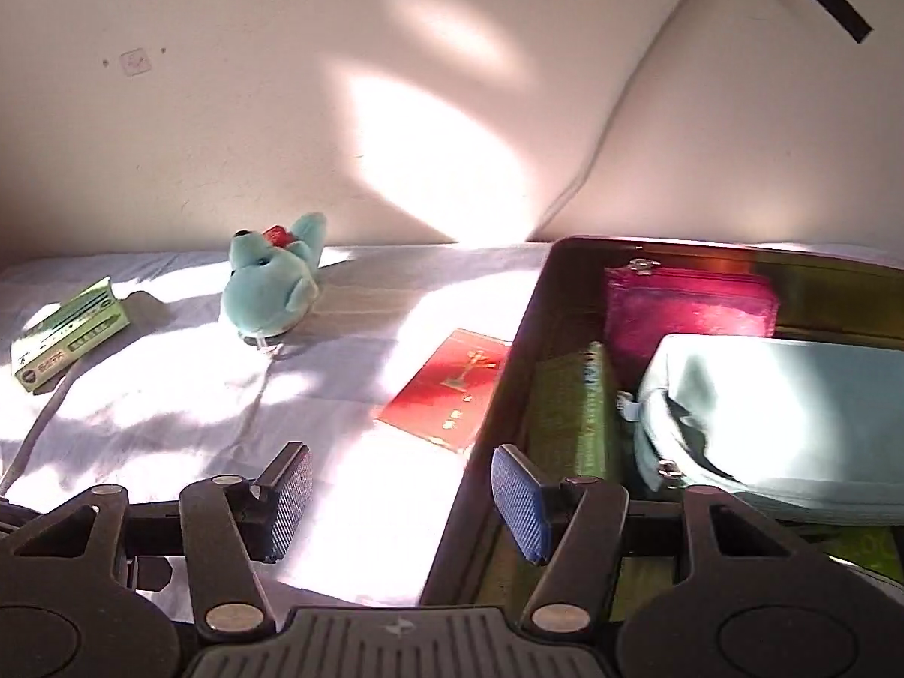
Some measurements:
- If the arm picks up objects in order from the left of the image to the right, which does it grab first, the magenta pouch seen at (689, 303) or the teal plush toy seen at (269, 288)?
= the teal plush toy
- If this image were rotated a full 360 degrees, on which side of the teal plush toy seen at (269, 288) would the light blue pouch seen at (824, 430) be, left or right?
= right
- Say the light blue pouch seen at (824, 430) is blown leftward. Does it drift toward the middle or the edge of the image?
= the middle
